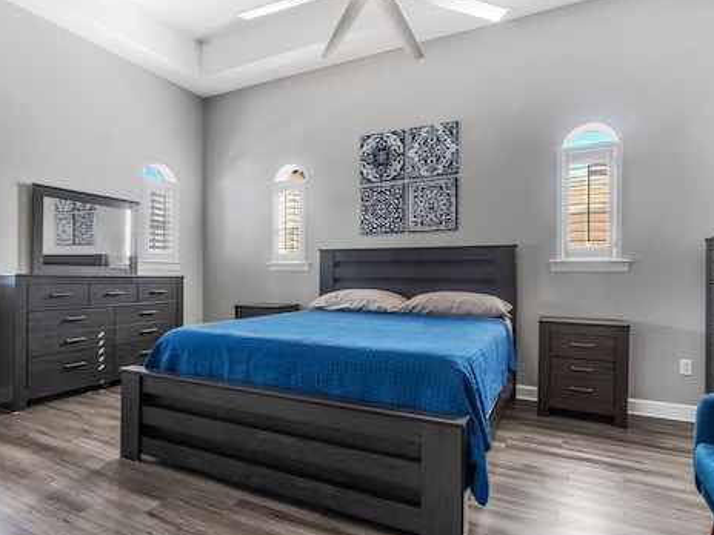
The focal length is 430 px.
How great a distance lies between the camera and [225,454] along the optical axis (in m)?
2.24

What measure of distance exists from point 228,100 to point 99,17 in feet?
5.38

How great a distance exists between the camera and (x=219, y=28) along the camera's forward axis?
4.68 meters

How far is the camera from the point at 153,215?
197 inches

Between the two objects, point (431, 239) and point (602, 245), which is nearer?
point (602, 245)

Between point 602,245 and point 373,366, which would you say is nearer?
point 373,366

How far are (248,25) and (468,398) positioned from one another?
449cm

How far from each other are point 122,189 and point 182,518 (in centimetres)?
374

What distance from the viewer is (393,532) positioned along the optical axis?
1796 millimetres

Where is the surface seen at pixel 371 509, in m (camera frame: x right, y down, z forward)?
(0.06, 1.01, 1.80)

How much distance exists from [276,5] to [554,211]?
101 inches

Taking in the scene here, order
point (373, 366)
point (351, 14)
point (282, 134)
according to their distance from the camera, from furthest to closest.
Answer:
point (282, 134)
point (351, 14)
point (373, 366)

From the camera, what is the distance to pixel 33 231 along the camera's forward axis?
3.91m

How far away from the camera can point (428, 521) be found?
5.47 ft

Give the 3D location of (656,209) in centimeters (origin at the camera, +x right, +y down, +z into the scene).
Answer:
(230, -44, 322)

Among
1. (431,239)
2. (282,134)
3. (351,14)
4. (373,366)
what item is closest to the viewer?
(373,366)

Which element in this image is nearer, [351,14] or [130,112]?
[351,14]

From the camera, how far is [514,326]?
145 inches

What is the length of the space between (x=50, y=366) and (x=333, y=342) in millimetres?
2793

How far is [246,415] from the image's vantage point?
7.13 feet

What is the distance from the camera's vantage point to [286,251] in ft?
16.5

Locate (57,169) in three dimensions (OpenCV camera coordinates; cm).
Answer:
(-273, -90, 413)

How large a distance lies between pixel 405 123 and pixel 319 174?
3.59 feet
